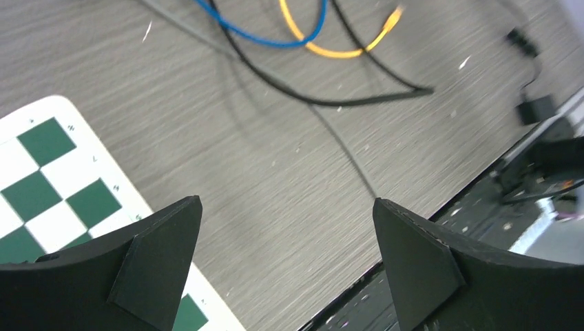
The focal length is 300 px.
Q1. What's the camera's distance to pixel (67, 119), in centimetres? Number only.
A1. 29.4

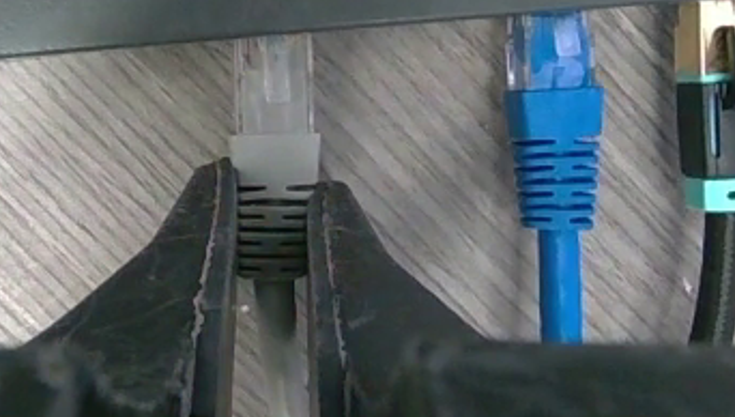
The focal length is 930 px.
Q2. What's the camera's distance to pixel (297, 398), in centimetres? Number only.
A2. 14.4

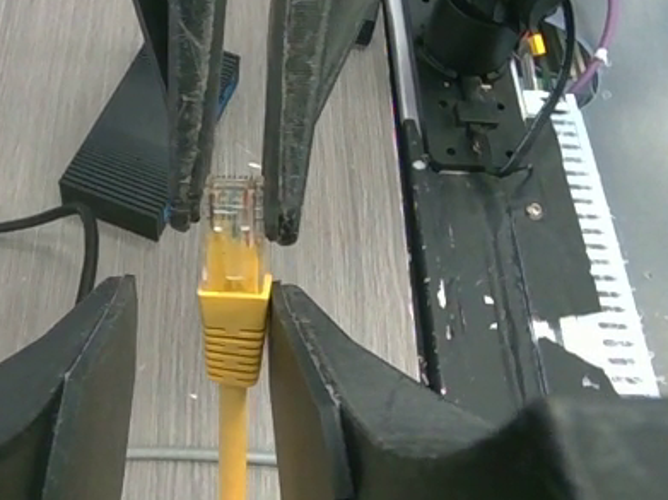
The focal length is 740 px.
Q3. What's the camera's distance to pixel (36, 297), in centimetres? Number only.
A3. 41.5

